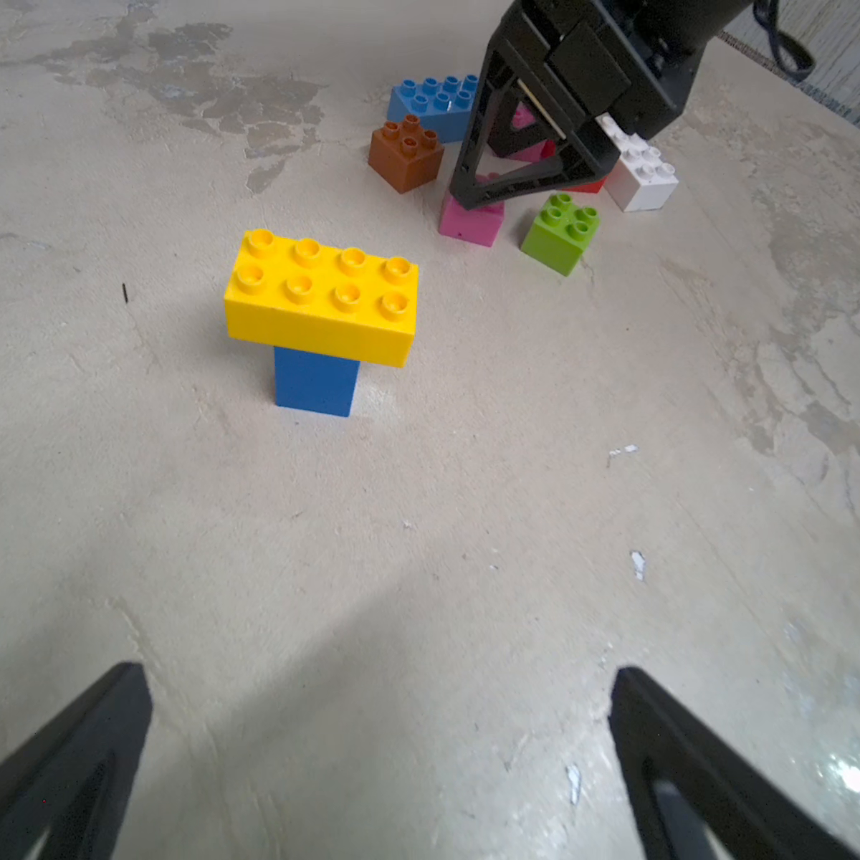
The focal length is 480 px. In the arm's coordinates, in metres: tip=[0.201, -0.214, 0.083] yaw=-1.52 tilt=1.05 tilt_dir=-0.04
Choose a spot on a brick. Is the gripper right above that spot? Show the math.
Brick: pixel (404, 147)
Going straight down, the gripper lands at: (352, 711)
Gap right in the picture ≈ 0.017 m
Gap up in the picture ≈ 0.250 m
Picture right, in the arm's axes = (cos(yaw), sin(yaw)) = (cos(-1.52), sin(-1.52)) = (0.051, -0.999)
Picture up, in the arm's axes = (-sin(yaw), cos(yaw)) = (0.999, 0.051)
Move = gap right × picture right + gap up × picture up = 0.017 × (0.051, -0.999) + 0.250 × (0.999, 0.051) = (0.251, -0.004) m
Target = tip + move = (0.201, -0.214) + (0.251, -0.004) = (0.452, -0.218) m
Distance to move = √(0.251² + (-0.004)²) = 0.251 m
Lined up (within 0.02 m)? 0.251 ≥ 0.02, so no
